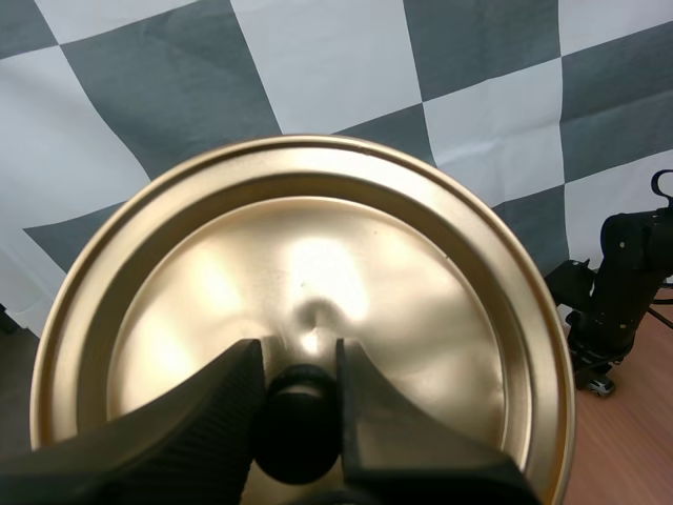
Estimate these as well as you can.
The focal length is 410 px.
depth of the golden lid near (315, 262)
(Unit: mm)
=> 148 millimeters
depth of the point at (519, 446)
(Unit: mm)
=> 137 millimeters
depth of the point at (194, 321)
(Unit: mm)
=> 146 millimeters
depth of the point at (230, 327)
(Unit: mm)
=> 144 millimeters
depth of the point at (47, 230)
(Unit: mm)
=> 462 millimeters
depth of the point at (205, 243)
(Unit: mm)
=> 151 millimeters
